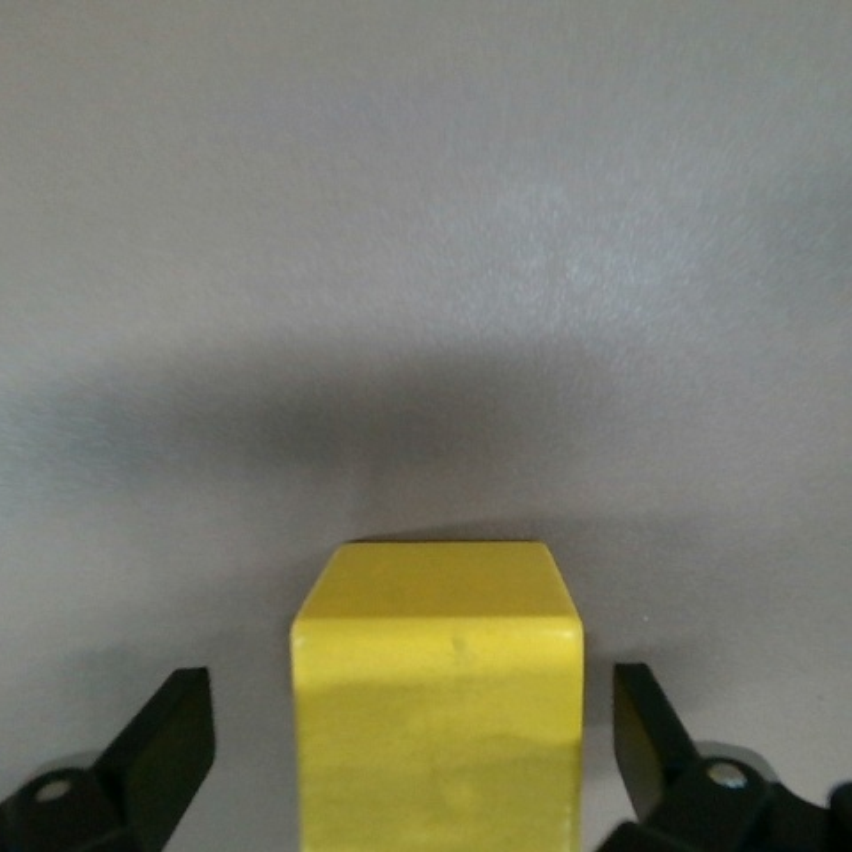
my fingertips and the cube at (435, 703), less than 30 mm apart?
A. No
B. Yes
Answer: A.
